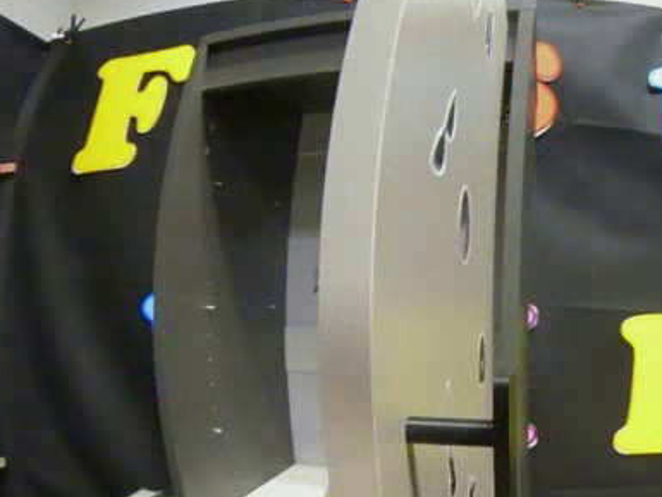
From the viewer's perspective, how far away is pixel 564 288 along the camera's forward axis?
843 millimetres

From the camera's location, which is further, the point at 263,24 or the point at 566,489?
the point at 566,489

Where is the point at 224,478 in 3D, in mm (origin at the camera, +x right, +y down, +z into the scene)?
(-152, 292, 622)

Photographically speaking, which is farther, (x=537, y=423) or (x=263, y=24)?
(x=537, y=423)

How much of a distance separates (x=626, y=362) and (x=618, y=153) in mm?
411

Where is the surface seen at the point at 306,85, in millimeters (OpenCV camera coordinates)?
(-45, -216, 652)

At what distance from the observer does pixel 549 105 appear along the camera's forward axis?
35.28 inches

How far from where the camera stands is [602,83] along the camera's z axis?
88.2 centimetres

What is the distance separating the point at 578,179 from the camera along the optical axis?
2.835 ft

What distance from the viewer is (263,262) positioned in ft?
2.546

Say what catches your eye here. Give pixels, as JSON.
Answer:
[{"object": "open door", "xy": [411, 203]}]

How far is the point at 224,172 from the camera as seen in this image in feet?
2.205

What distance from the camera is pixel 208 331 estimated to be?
63.9cm

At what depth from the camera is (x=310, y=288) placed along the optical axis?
829 mm

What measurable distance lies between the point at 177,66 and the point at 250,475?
2.731 ft

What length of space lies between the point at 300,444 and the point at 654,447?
58.6cm

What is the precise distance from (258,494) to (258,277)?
1.027 feet
